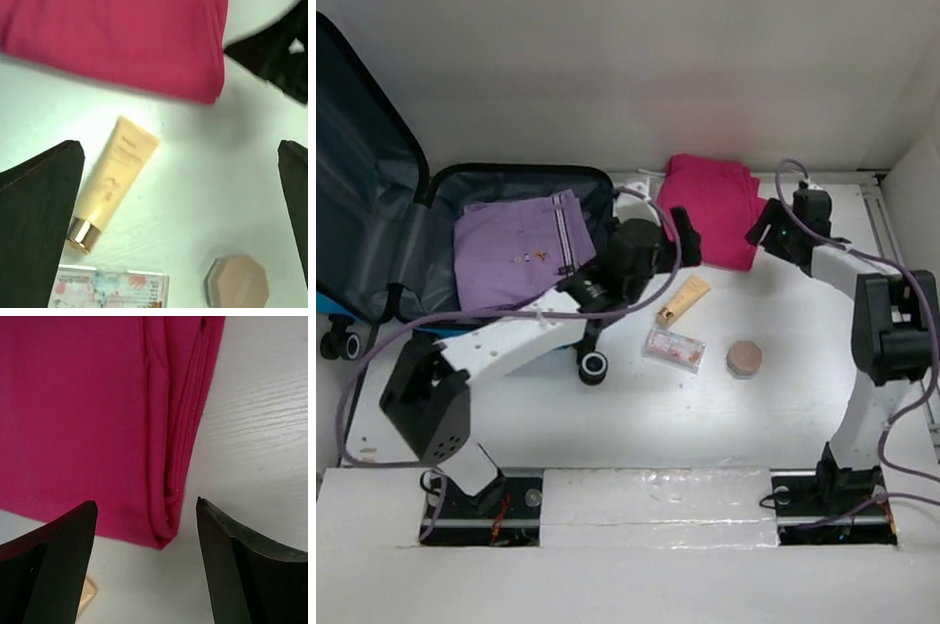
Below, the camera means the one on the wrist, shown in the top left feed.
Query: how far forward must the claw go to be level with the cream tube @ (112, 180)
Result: Roughly 8.3 centimetres ahead of the tips.
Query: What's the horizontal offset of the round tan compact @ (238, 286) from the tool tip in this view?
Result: From here, 5.3 centimetres right.
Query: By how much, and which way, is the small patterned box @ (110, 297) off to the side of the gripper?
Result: 7.1 centimetres left, approximately.
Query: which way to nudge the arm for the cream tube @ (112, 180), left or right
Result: That's left.
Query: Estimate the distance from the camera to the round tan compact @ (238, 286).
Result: Depth: 36.6 centimetres.
